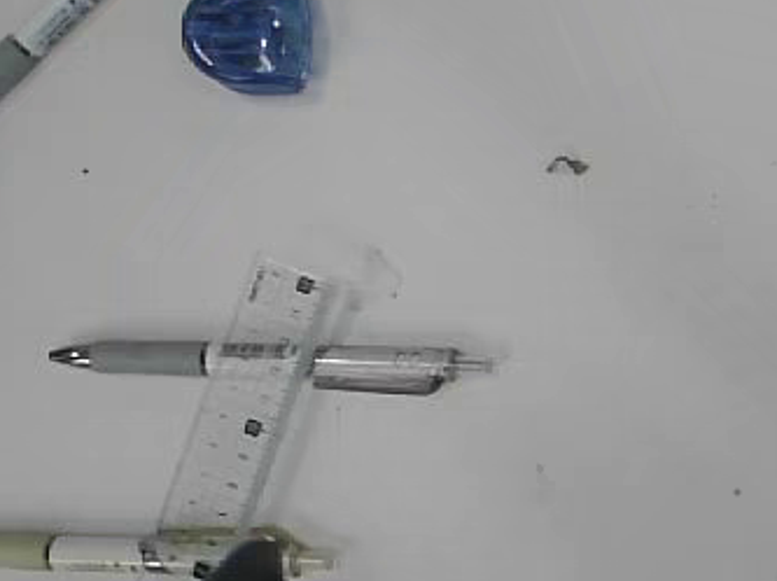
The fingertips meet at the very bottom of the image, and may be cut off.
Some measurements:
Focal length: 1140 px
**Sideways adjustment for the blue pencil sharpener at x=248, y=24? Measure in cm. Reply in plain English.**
In the left-right direction, the blue pencil sharpener at x=248, y=24 is displaced from the claw by 8.6 cm to the left.

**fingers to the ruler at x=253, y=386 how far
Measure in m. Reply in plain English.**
The straight-line distance between the gripper tips and the ruler at x=253, y=386 is 0.275 m.

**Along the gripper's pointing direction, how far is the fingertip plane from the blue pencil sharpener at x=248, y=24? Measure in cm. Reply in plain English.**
In the gripper's forward direction, the gap from the tips to the blue pencil sharpener at x=248, y=24 measures 28.6 cm.

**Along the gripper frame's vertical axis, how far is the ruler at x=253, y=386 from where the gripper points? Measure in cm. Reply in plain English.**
The up/down move of the end effector in its own frame that lines it up with the ruler at x=253, y=386 is 10.1 cm down.

